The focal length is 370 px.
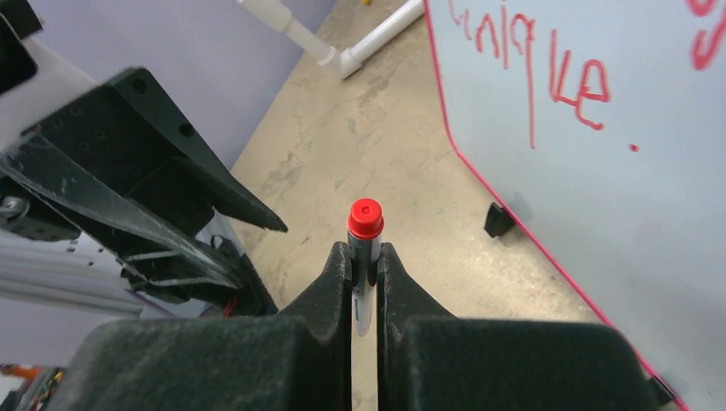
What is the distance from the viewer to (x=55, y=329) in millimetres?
852

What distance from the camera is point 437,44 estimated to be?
28.8 centimetres

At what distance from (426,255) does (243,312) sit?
29.7 cm

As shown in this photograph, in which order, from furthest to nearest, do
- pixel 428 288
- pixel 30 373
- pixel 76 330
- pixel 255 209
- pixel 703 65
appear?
pixel 30 373 > pixel 76 330 > pixel 428 288 > pixel 255 209 > pixel 703 65

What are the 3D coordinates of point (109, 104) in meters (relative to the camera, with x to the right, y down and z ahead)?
(-0.138, -0.056, 0.195)

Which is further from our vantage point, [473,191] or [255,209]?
[473,191]

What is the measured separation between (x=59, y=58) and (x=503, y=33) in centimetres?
23.7

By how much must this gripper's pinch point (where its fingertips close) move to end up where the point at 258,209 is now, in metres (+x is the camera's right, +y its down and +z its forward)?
(-0.058, -0.027, 0.054)

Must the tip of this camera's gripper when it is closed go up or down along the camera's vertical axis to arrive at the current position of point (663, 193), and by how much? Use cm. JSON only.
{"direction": "up", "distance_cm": 3.2}

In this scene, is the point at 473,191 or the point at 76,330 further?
the point at 76,330

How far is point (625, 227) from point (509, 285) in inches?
5.55

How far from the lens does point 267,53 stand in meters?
0.73

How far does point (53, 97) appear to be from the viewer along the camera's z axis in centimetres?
19.4

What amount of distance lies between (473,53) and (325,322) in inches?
8.60

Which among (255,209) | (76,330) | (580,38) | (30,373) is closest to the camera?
(580,38)

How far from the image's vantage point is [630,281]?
0.619ft

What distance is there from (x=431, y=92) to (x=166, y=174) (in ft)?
1.08

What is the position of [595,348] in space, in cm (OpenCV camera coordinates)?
(2.0, 1.2, 3.2)

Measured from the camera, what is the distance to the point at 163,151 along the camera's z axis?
208mm

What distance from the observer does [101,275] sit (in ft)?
1.47

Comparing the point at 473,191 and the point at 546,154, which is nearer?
the point at 546,154

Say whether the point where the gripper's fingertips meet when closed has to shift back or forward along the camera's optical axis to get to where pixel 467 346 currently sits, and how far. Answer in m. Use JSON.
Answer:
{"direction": "back", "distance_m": 0.116}

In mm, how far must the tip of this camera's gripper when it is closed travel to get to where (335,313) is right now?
65

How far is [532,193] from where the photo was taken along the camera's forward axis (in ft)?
0.82

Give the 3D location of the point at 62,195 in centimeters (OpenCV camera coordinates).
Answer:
(-14.9, -0.7, 17.9)

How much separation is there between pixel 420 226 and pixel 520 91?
0.20 m

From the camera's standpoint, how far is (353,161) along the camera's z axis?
1.648 feet
